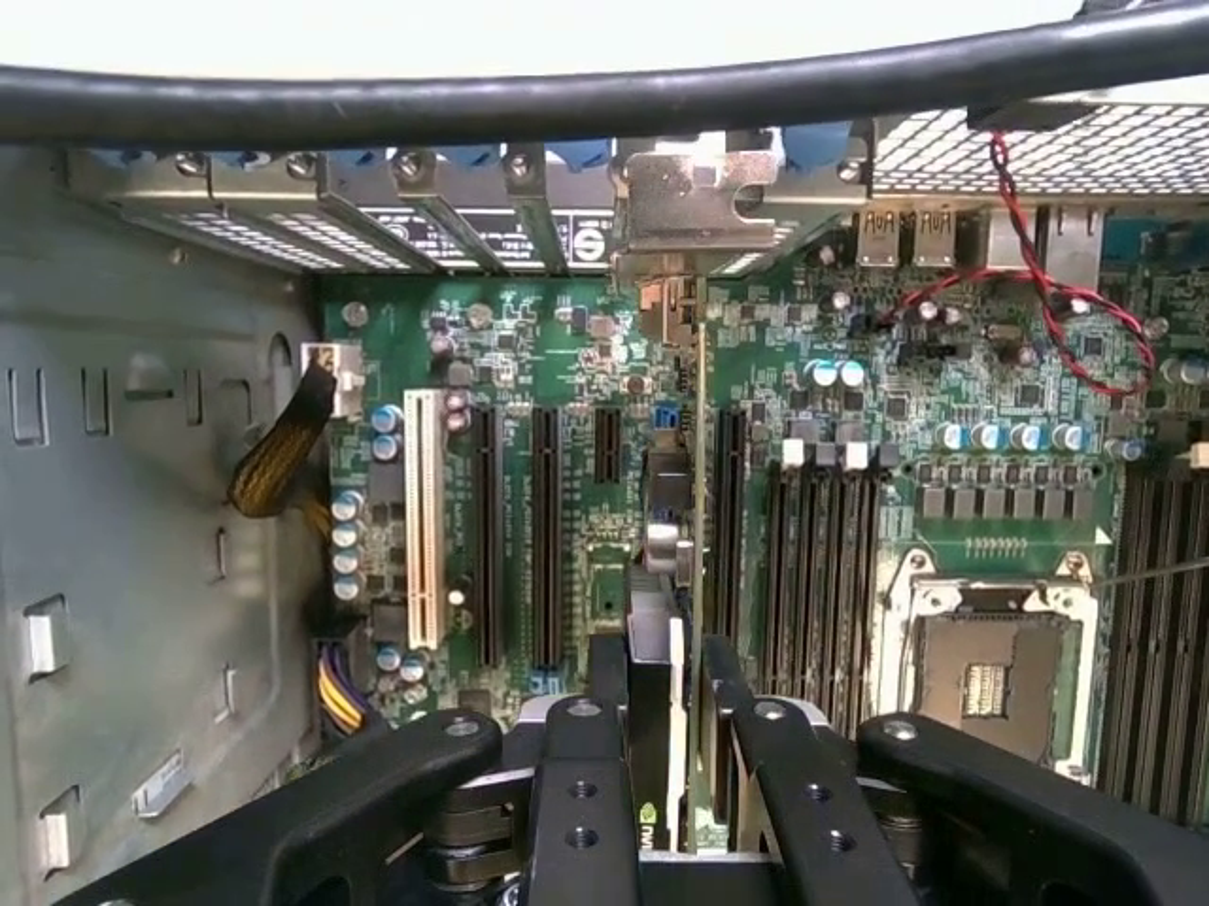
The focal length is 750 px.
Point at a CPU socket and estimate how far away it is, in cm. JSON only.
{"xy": [992, 682], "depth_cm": 26.2}
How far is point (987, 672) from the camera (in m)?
0.262
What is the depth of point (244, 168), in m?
0.134
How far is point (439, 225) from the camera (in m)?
0.167
